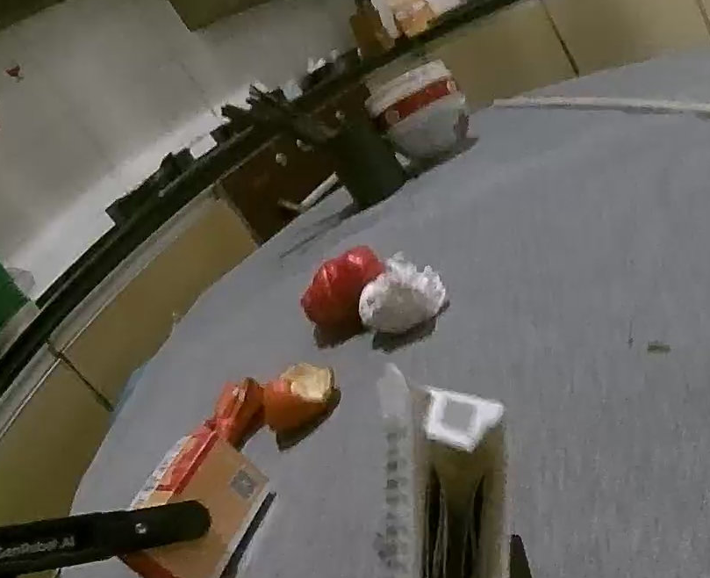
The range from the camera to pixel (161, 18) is 162.9 centimeters.
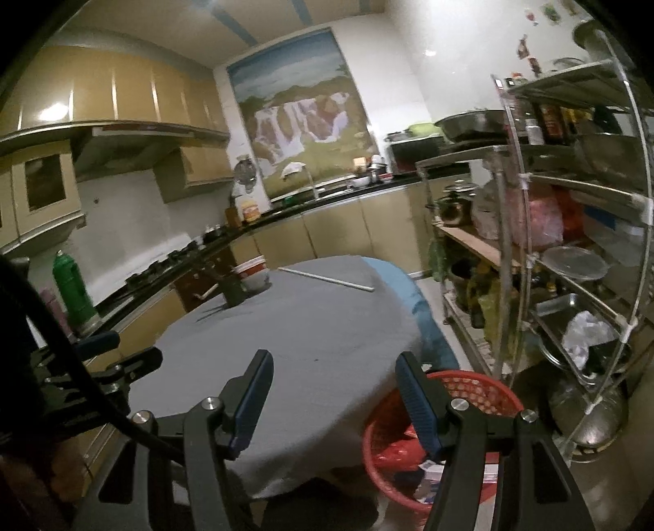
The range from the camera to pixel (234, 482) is 25.0 centimeters.
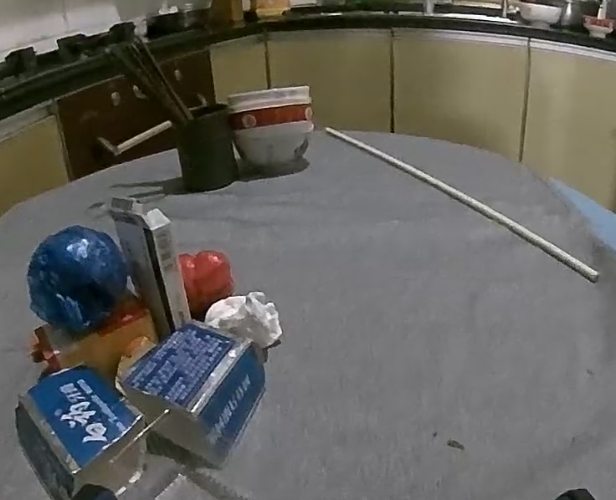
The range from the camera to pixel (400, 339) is 36.8 centimeters.
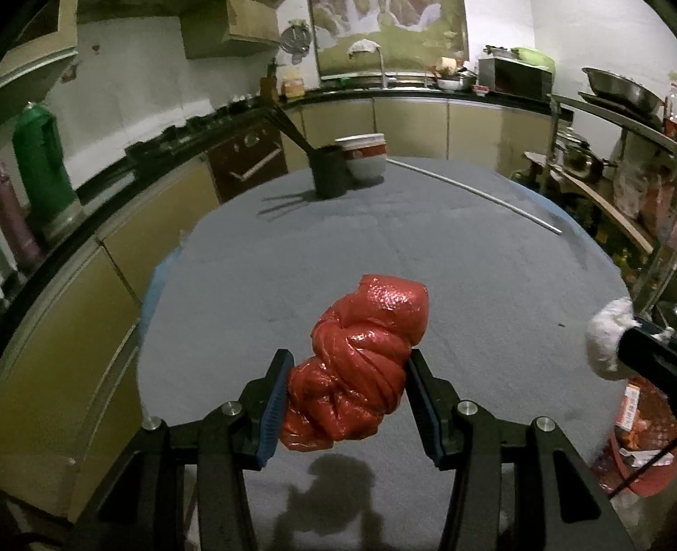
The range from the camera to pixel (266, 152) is 105.2 centimeters.
